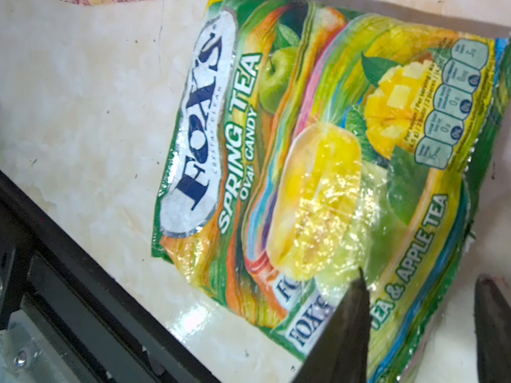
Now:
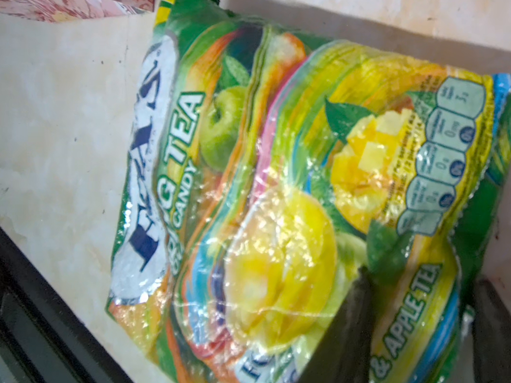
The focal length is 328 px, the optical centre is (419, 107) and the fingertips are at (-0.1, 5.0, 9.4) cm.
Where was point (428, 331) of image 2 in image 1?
[434, 257]
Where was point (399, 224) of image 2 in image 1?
[417, 149]
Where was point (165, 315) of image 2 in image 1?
[230, 232]
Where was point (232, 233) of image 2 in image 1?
[282, 163]
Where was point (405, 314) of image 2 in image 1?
[416, 248]
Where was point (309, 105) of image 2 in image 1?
[349, 59]
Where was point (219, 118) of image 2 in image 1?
[273, 72]
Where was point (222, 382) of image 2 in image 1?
[264, 294]
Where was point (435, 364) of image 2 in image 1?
[440, 276]
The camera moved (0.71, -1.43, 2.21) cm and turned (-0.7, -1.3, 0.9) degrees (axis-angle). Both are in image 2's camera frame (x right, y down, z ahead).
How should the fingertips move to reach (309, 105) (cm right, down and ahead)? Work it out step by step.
In image 1: (349, 59)
Lens distortion: small, but non-square pixels can throw off triangulation
Depth by eye ≈ 8.9 cm
Right of the camera = (x − centre x) × depth ÷ focal length = (309 − 419) × 8.9 ÷ 328 = -3.0 cm
Down from the camera = (y − centre y) × depth ÷ focal length = (105 − 107) × 8.9 ÷ 328 = -0.1 cm
From the fingertips = (right, down, depth) − fingertips = (-3.0, -0.1, 8.9) − (-0.1, 5.0, 9.4) = (-2.9, -5.1, -0.5) cm
Between the fingers? no
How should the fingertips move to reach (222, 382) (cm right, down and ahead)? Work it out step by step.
In image 1: (264, 294)
Lens distortion: small
Without the rotation = (264, 294) rotated by (0.7, 1.3, -0.9) degrees = (277, 289)
Disparity in y = 289 − 382 = -93 px
Pixels from centre = 289 − 107 = 182 px
Depth = (focal length × move down − pixels from centre × move ahead) ÷ disparity = (328 × (-1.43) − 182 × 2.21) ÷ (-93) = (-469.04 − 402.22) ÷ (-93) = -871.26 ÷ (-93) = 9.4 cm
Right of the camera ≈ -5.6 cm
Down from the camera ≈ 7.4 cm
From the fingertips = (right, down, depth) − fingertips = (-5.6, 7.4, 9.4) − (-0.1, 5.0, 9.4) = (-5.5, 2.4, 0.0) cm
Between the fingers? no
